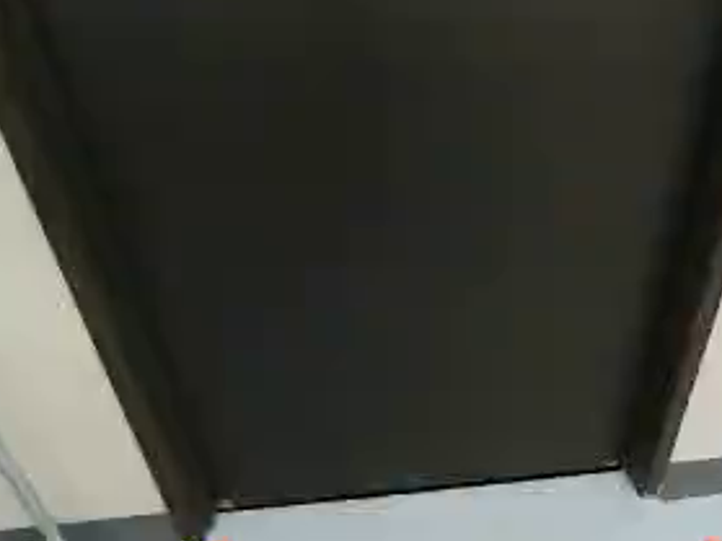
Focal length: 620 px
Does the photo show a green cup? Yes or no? No.
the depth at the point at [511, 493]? 1.15 meters.
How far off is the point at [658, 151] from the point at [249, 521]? 0.96 meters.
